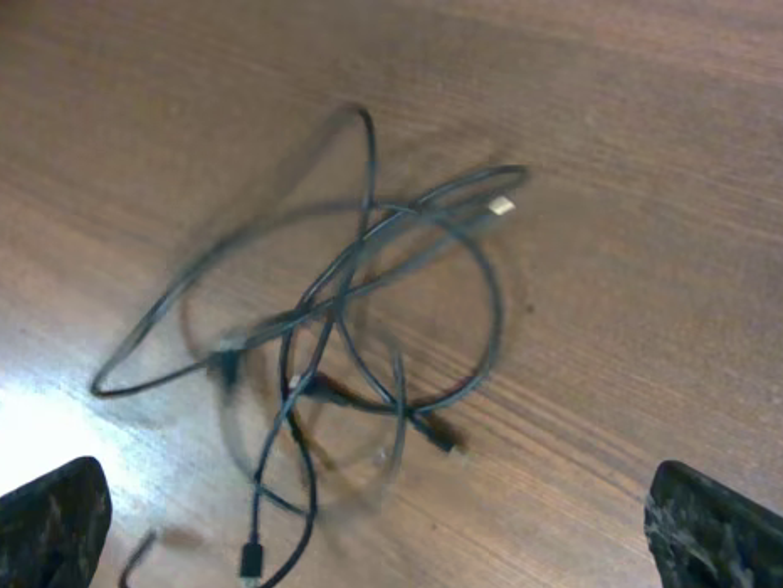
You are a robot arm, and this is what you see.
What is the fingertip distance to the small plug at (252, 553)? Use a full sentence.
Right now, the small plug at (252, 553) is 34.7 cm from the gripper tips.
